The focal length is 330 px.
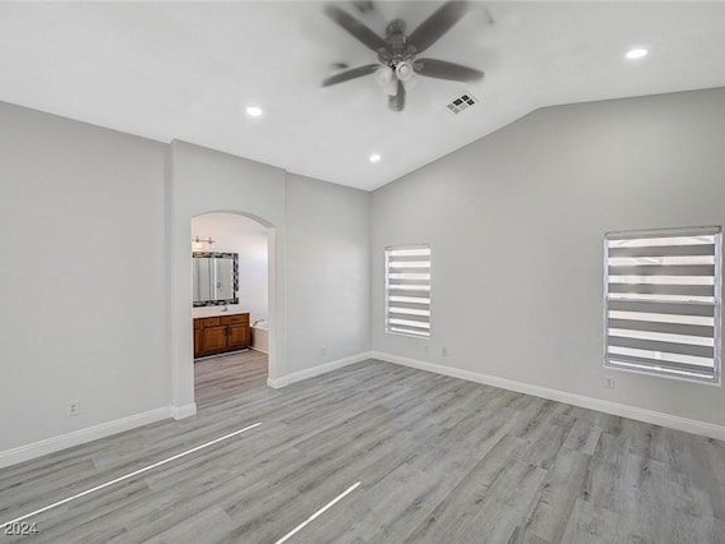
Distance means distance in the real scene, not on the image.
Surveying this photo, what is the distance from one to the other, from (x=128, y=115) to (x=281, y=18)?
73.5 inches

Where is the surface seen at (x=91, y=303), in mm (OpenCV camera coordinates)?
(-2597, 301, 3286)

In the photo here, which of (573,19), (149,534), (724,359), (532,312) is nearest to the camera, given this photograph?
(149,534)

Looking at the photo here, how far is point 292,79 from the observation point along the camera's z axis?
299 cm

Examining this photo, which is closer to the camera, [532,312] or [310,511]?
[310,511]

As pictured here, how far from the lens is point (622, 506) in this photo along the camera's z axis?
2241mm

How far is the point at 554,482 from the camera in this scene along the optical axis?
2.51 m

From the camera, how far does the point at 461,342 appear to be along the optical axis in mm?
4859

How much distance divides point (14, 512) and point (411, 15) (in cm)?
443

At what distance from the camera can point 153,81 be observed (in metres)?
2.83

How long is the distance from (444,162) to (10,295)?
16.7 feet

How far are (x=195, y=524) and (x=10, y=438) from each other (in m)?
2.02

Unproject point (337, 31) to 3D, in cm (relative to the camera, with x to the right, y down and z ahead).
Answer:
(-18, -181, 251)

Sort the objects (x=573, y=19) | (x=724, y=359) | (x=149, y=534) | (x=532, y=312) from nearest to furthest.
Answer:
(x=149, y=534) → (x=573, y=19) → (x=724, y=359) → (x=532, y=312)

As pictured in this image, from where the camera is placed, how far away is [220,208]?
4.06 metres

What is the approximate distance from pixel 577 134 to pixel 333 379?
14.7 feet

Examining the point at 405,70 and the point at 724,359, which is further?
the point at 724,359

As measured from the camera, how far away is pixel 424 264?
5.38 m

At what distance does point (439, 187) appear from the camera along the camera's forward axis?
200 inches

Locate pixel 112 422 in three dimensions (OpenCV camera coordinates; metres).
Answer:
(-2.46, 1.48, 3.37)

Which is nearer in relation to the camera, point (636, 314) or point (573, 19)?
point (573, 19)

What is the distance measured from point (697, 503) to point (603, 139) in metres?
3.45

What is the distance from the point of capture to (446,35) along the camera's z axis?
2668 millimetres
